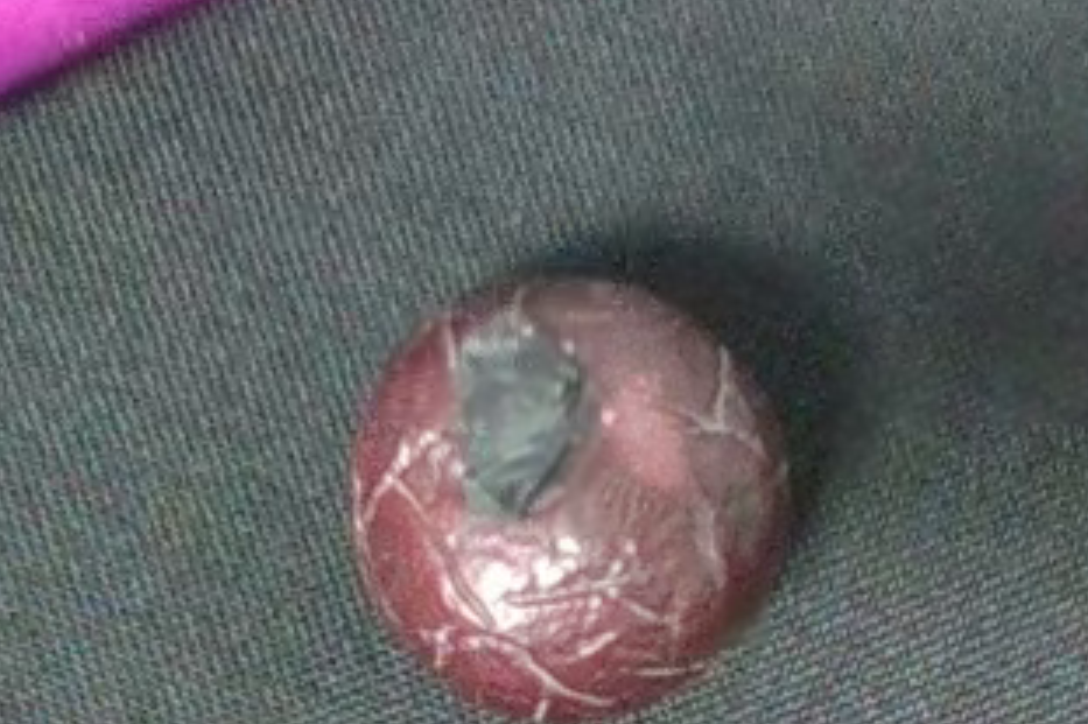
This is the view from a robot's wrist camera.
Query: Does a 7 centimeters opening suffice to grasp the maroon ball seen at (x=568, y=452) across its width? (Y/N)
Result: Y
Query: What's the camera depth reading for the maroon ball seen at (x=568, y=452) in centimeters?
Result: 25.1 centimeters
